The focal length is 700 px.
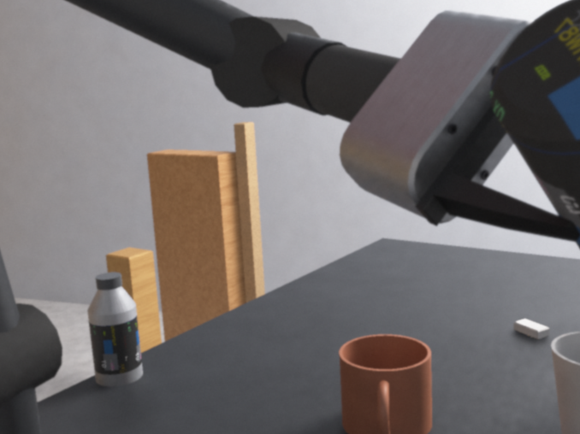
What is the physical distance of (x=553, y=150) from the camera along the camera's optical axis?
23.1cm

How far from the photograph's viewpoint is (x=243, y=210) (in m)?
2.419

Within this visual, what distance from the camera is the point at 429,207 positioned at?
1.036ft

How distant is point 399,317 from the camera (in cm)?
101.2

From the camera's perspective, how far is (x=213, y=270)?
8.070ft

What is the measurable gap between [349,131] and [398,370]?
0.372m

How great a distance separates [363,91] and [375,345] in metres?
0.433

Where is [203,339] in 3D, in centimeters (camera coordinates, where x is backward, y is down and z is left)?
(-96.9, 16.9, 11.9)

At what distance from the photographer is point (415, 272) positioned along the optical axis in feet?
3.994

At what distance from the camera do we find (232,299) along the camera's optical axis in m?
2.462

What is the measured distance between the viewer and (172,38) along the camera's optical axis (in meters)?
0.453

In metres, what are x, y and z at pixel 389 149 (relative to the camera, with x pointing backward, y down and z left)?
(-0.324, -0.031, -0.046)

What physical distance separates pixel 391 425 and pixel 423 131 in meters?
0.429

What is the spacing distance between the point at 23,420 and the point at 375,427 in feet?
1.124

